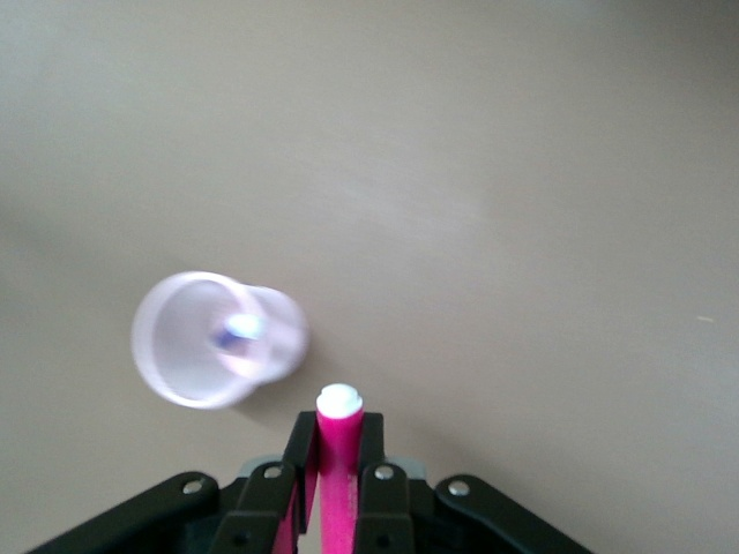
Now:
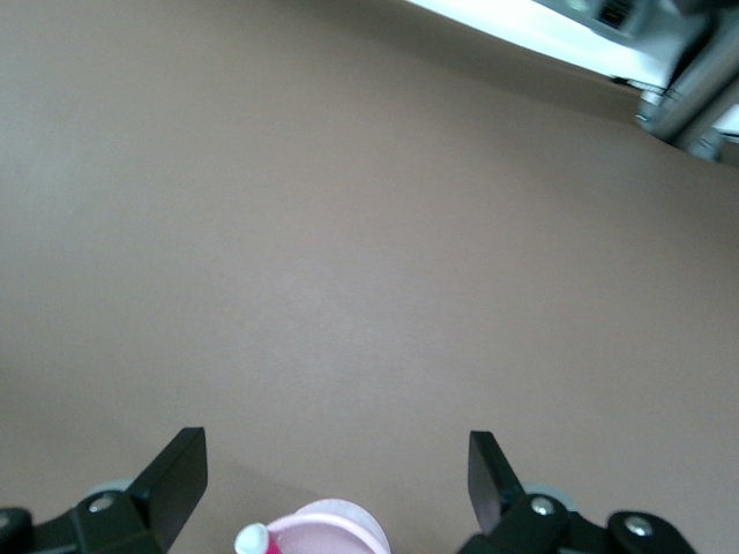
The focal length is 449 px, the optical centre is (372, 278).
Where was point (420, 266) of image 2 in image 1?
[331, 90]
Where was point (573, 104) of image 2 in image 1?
out of view
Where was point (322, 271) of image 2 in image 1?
[245, 104]
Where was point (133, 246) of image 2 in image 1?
[89, 98]
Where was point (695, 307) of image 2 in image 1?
[596, 107]
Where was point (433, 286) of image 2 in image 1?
[342, 109]
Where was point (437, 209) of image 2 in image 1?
[348, 32]
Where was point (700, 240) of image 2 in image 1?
[615, 35]
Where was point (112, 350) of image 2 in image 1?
[86, 187]
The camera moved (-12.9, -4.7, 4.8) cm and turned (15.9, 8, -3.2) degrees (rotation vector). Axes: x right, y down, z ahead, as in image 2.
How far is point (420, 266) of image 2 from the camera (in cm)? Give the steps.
In image 1: (331, 90)
Lens distortion: small
With the camera's turn undone = (331, 90) rotated by (-15.9, -8, 3.2) degrees = (278, 219)
Parallax in x = 278 - 420 = -142 px
Pixels from centre = 278 - 372 = -94 px
Depth = (focal length * move right - pixels from centre * move ahead) / parallax = (449 * (-12.9) - (-94) * 4.8) / (-142) = (-5792.1 - (-451.2)) / (-142) = -5340.9 / (-142) = 37.6 cm
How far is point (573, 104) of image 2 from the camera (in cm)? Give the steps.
In image 1: out of view, so can't triangulate
Depth ~ 43.3 cm
